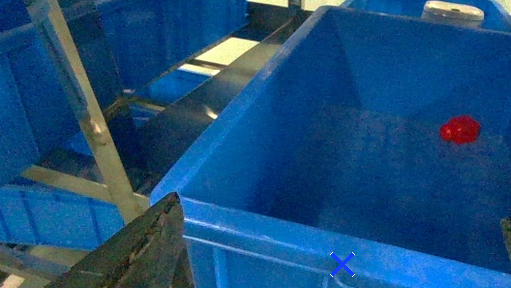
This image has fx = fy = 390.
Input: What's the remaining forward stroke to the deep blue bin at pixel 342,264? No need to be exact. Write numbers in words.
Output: Six centimetres
